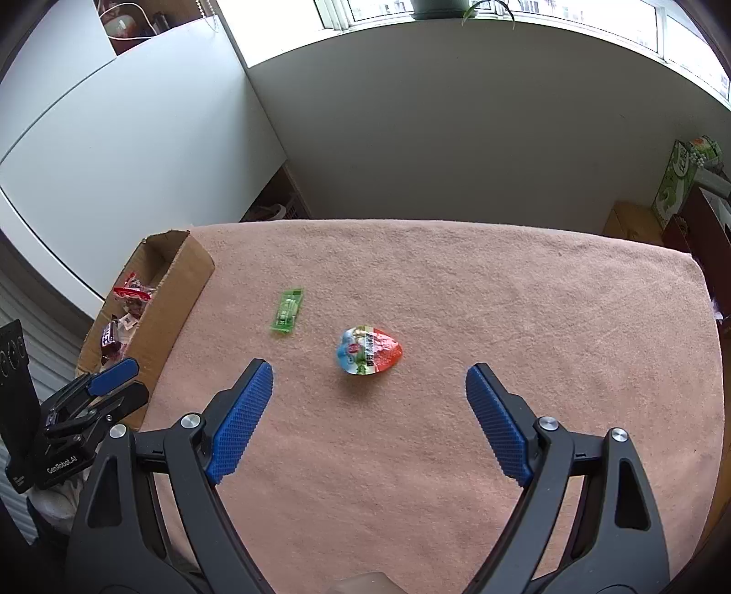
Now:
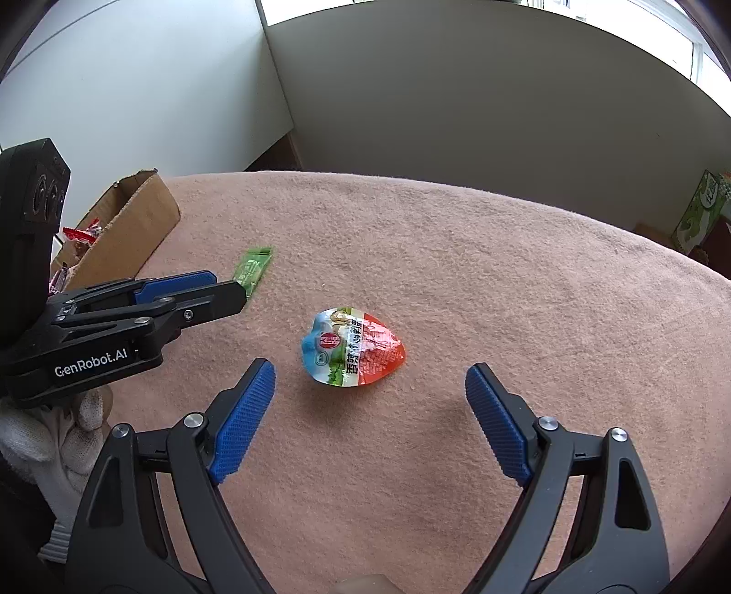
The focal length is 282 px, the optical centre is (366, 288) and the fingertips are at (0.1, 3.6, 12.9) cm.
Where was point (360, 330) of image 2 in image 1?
[372, 339]
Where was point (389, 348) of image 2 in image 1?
[392, 348]
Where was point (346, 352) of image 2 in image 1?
[365, 354]
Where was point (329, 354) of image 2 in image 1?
[355, 356]
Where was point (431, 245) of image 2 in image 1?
[413, 273]
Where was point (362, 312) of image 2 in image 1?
[372, 327]
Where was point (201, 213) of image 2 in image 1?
[233, 262]
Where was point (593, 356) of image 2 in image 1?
[534, 338]
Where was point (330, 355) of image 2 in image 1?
[356, 357]
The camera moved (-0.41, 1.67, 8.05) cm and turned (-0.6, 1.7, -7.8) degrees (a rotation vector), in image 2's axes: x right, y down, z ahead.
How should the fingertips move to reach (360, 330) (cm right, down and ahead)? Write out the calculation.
In image 1: (372, 339)
Lens distortion: small
With the camera's turn undone = (372, 339) rotated by (0.6, -1.7, 7.8) degrees = (357, 336)
Parallax in y = 336 - 330 = 6 px, too small to triangulate
Depth by eye ≈ 13.1 cm
Right of the camera = (x - centre x) · depth / focal length = (360 - 366) · 13.1 / 282 = -0.3 cm
Down from the camera = (y - centre y) · depth / focal length = (330 - 288) · 13.1 / 282 = 2.0 cm
Offset = (right, down, depth) - fingertips = (-0.3, 2.0, 13.1) - (0.1, 3.6, 12.9) = (-0.4, -1.6, 0.2) cm
Between the fingers? maybe
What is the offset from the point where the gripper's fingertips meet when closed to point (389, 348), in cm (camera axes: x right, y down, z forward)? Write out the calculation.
In image 1: (392, 348)
Lens distortion: small
With the camera's turn undone = (392, 348) rotated by (0.6, -1.7, 7.8) degrees = (375, 347)
Parallax in x = 375 - 389 = -14 px
Pixels from centre = 375 - 366 = 9 px
Depth = (focal length · move right - pixels from centre · move ahead) / parallax = (282 · (-0.41) - 9 · 8.05) / (-14) = (-115.62 - 72.45) / (-14) = -188.07 / (-14) = 13.4 cm
Right of the camera = (x - centre x) · depth / focal length = (389 - 366) · 13.4 / 282 = 1.1 cm
Down from the camera = (y - centre y) · depth / focal length = (348 - 288) · 13.4 / 282 = 2.9 cm
Offset = (right, down, depth) - fingertips = (1.1, 2.9, 13.4) - (0.1, 3.6, 12.9) = (1.0, -0.7, 0.5) cm
Between the fingers? maybe
